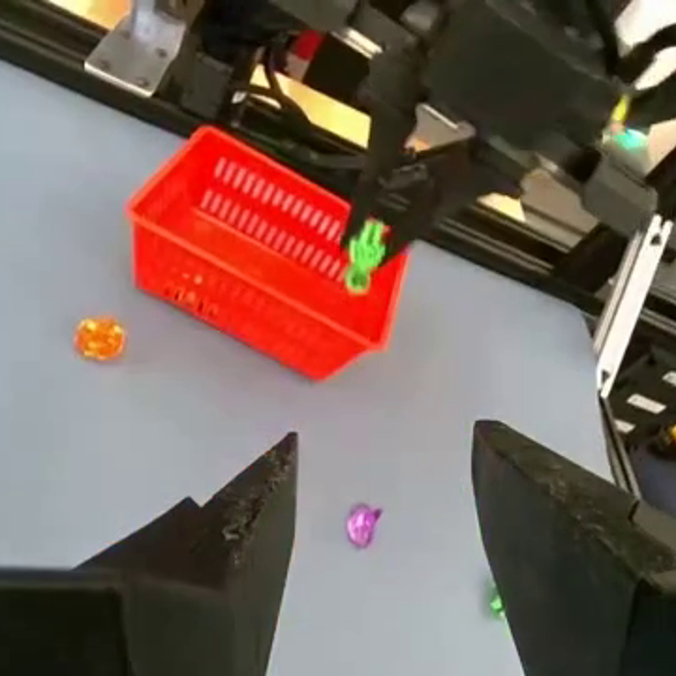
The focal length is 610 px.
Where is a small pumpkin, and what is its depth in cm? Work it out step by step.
Position in the image: (100, 338)
Edges: (74, 339), (126, 339)
Size in pixels = 126 - 74 = 52 px
Physical size ~ 2.6 cm
Distance = focal length * physical size / size in pixels = 610 * 2.6 / 52 = 30.5 cm
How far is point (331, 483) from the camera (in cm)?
31.9
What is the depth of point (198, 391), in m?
0.319
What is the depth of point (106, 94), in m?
0.425
